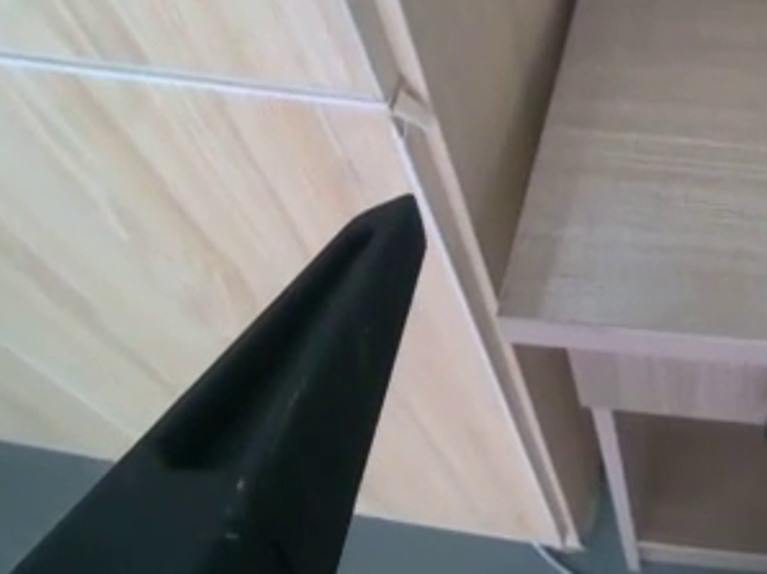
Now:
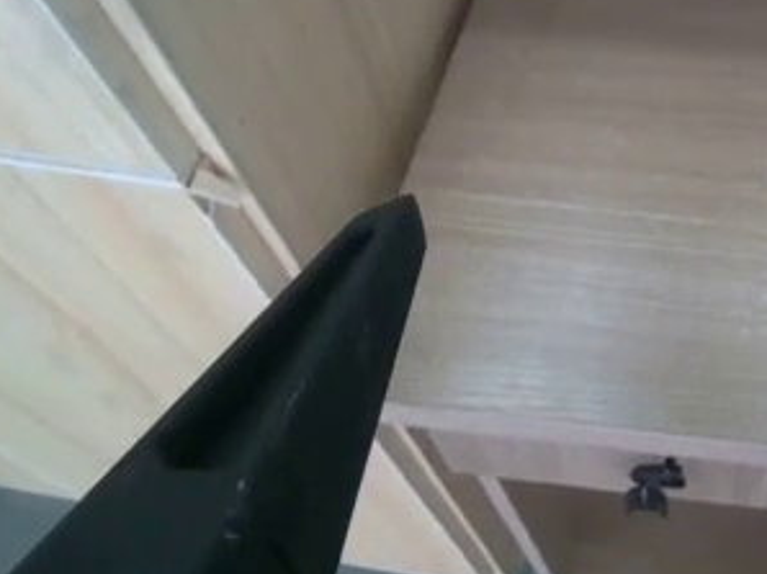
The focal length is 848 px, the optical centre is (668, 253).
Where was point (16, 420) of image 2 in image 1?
[128, 376]
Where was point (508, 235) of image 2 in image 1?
[652, 170]
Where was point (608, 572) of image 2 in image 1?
[683, 528]
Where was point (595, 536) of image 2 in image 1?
[669, 494]
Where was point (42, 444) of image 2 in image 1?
[146, 401]
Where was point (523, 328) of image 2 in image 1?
[678, 254]
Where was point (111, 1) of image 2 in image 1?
out of view
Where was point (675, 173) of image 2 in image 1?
out of view
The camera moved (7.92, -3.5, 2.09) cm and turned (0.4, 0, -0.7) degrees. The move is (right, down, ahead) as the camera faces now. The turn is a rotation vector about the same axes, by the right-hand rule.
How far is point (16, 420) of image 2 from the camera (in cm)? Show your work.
Same point in image 1: (128, 376)
Lens distortion: too large to triangulate
Depth by eye ≈ 69.6 cm
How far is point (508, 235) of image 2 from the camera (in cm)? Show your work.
Same point in image 1: (652, 170)
Lens distortion: small
With the camera's turn undone = (652, 170) rotated by (-0.4, 0, 0.7) degrees = (653, 176)
Shift in x = 653 - 508 = 145 px
Pixels from centre = 653 - 668 = -15 px
Depth = (focal length * move right - pixels from centre * move ahead) / shift = (848 * 7.92 - (-15) * 2.09) / 145 = (6716.16 - (-31.35)) / 145 = 6747.51 / 145 = 46.5 cm
